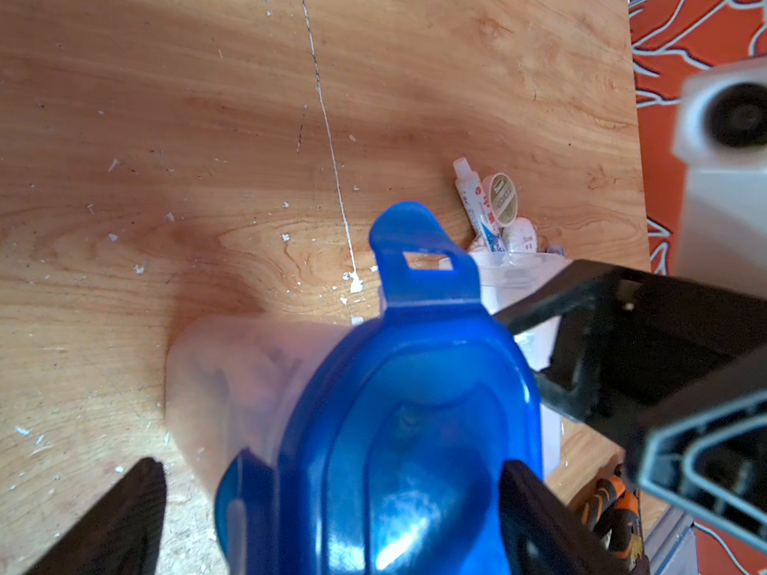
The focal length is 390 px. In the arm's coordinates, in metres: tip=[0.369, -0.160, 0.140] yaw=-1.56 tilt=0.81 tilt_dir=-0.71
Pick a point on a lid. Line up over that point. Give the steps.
Lid: at (406, 464)
Where the gripper would land: (337, 479)
Error right in the image ≈ 0.005 m
Error up in the image ≈ 0.007 m
Image right, in the arm's axes = (cos(yaw), sin(yaw)) = (cos(-1.56), sin(-1.56)) = (0.011, -1.000)
Image up, in the arm's axes = (-sin(yaw), cos(yaw)) = (1.000, 0.011)
Move = error right · image right + error up · image up = 0.005 · (0.011, -1.000) + 0.007 · (1.000, 0.011) = (0.007, -0.005) m
Goal = tip + move = (0.369, -0.160) + (0.007, -0.005) = (0.376, -0.165) m
Distance to move = √(0.007² + (-0.005)²) = 0.009 m
Already lined up (within 0.02 m)? 0.009 < 0.02, so yes
